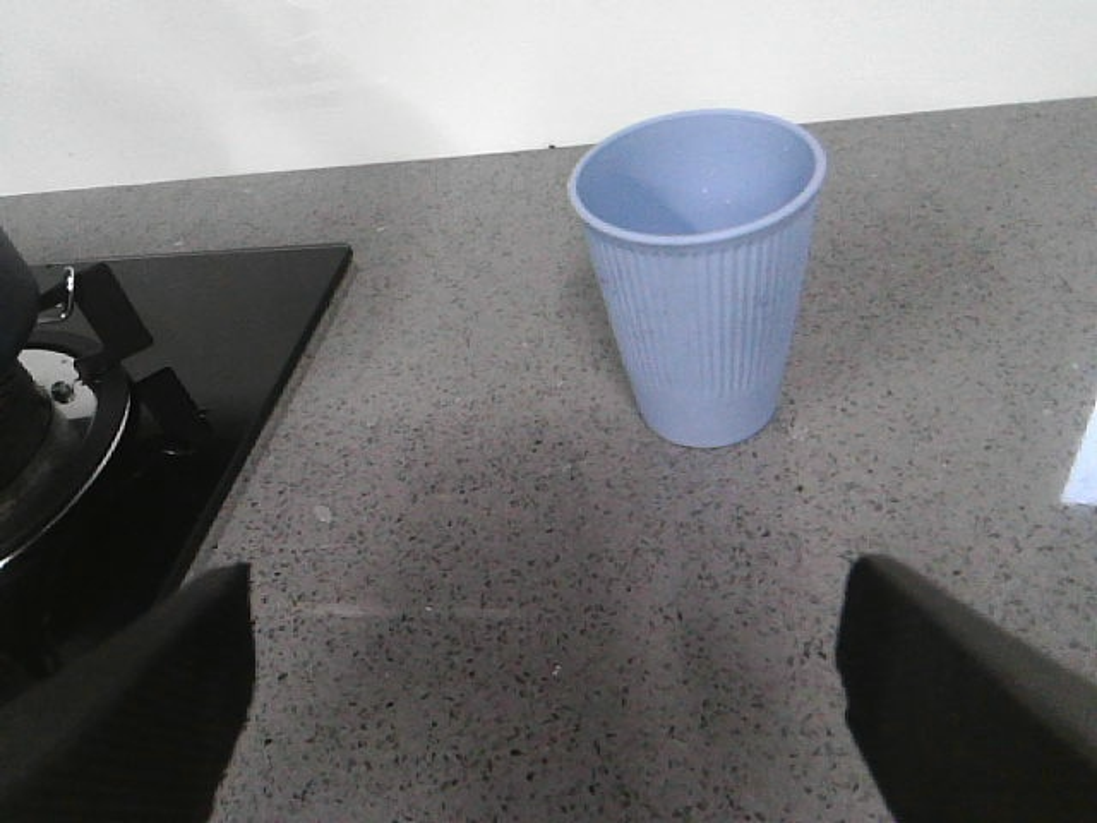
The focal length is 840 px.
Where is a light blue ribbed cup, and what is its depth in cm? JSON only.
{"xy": [695, 201], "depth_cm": 31.1}
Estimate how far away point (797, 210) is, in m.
0.24
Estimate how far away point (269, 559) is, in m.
0.33
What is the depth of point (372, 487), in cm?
34.4
